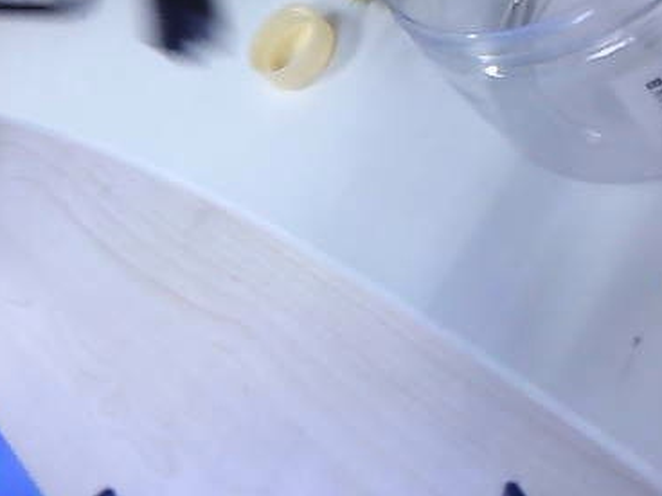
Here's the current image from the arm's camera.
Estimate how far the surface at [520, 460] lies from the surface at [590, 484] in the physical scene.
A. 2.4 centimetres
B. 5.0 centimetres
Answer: A. 2.4 centimetres
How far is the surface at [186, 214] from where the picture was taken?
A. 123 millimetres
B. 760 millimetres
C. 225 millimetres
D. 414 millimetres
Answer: D. 414 millimetres
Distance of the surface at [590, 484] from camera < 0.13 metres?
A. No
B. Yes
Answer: A. No
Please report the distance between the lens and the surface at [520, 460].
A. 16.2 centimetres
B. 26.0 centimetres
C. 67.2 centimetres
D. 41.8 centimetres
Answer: B. 26.0 centimetres
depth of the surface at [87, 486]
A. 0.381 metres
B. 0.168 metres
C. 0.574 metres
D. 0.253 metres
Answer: A. 0.381 metres
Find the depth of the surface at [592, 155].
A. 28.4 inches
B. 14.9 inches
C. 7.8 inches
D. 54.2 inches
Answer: C. 7.8 inches
